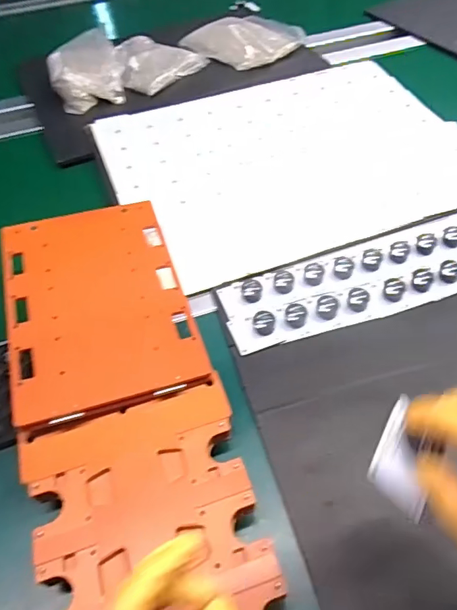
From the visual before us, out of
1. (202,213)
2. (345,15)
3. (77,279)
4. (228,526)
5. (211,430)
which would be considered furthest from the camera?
(345,15)

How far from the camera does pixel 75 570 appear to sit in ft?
1.07

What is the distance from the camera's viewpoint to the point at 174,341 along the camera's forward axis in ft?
1.38

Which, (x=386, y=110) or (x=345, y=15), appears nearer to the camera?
(x=386, y=110)

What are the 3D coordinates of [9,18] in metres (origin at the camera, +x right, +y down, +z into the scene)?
(-0.497, -0.650, 1.079)

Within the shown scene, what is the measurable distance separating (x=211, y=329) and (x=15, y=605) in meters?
0.28

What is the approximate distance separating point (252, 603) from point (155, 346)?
0.21 metres

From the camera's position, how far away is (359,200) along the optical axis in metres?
0.59

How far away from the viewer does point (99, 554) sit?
0.33 meters

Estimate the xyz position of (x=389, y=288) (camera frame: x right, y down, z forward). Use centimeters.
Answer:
(16.4, -1.7, 48.2)

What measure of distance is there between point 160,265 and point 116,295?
0.06 meters

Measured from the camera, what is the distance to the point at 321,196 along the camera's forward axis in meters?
0.60

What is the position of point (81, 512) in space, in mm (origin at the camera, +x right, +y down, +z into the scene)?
(-108, 153, 349)

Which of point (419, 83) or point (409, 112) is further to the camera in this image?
point (419, 83)

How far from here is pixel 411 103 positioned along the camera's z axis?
711 millimetres

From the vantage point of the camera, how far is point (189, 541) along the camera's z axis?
0.832ft

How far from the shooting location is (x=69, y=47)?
2.589ft

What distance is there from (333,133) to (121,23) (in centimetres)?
78.4

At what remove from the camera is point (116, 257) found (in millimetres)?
481

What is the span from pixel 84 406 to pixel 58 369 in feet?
0.14

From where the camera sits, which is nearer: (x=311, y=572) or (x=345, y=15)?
(x=311, y=572)

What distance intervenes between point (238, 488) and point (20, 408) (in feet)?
0.59

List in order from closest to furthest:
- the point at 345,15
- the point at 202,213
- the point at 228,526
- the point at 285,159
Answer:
the point at 228,526, the point at 202,213, the point at 285,159, the point at 345,15
